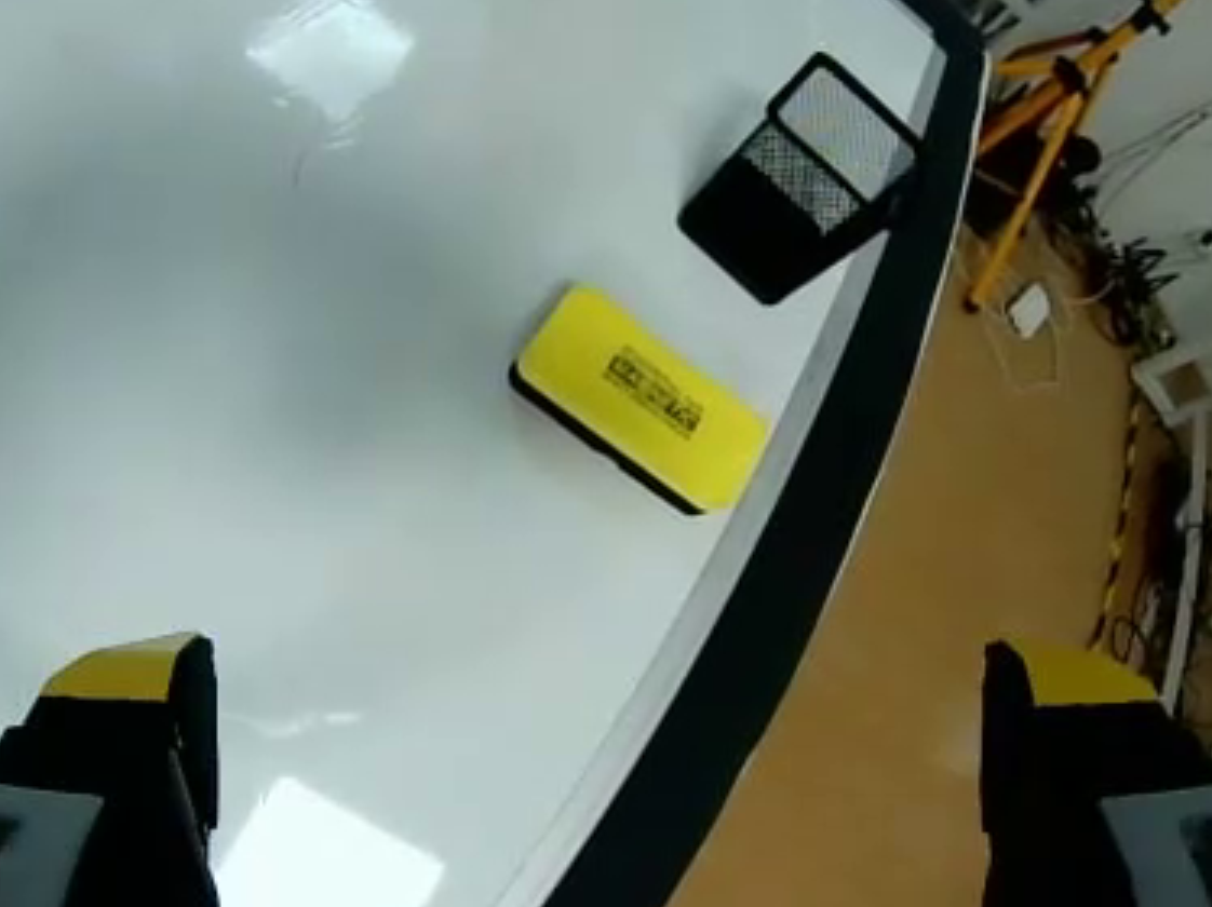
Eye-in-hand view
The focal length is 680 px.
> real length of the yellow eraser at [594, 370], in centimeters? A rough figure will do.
Roughly 11 centimeters at its longest.
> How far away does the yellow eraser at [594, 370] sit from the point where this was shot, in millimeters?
That's 278 millimeters.
